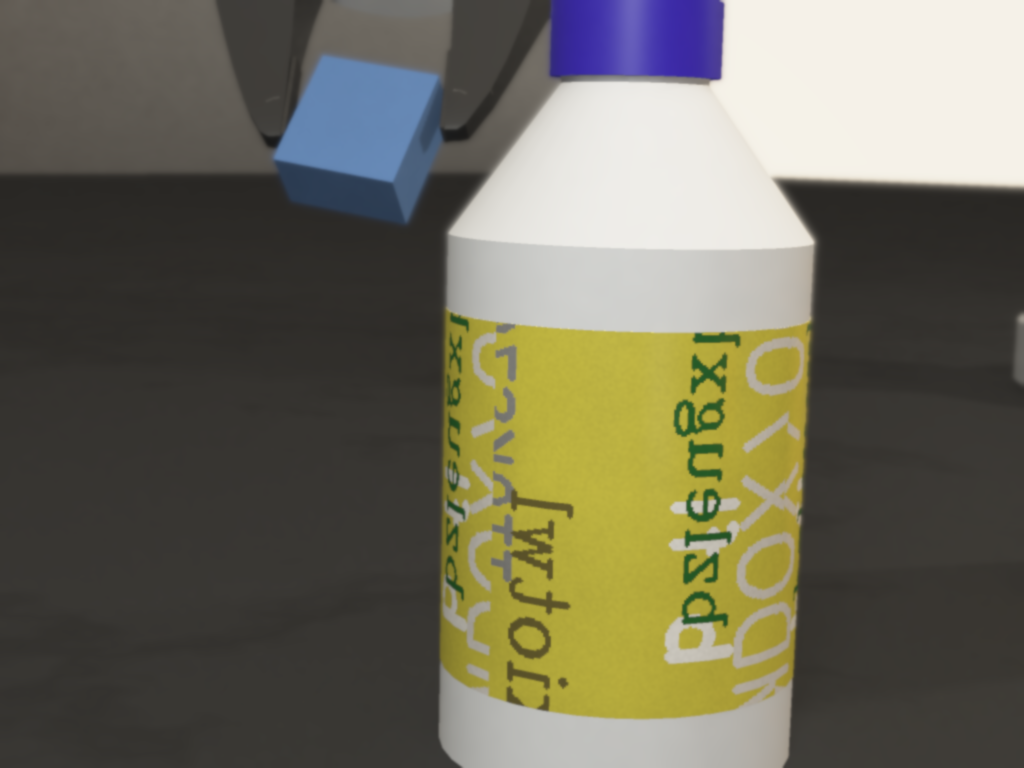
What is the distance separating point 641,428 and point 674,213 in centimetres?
3.5

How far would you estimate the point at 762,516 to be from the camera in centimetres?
27.1

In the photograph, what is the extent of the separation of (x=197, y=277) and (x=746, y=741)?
99.2cm

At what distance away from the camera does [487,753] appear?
27.8 cm

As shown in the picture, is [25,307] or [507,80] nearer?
[507,80]

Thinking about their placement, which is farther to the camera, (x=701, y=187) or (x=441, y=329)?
(x=441, y=329)

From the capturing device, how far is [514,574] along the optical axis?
10.62 inches

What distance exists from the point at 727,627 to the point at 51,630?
162mm

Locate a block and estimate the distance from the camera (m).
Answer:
(362, 139), 0.381 m

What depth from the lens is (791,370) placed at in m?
0.272

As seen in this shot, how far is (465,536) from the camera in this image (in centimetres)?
27.9

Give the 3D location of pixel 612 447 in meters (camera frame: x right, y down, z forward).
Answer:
(0.016, 0.010, 0.261)

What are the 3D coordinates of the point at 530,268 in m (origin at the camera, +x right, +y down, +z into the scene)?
(0.003, -0.019, 0.261)

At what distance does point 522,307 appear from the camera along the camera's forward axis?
263 millimetres

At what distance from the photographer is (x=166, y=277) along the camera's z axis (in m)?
1.213

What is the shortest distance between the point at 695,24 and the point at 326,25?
434.7 centimetres

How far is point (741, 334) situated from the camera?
262 millimetres

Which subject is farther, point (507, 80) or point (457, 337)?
point (507, 80)
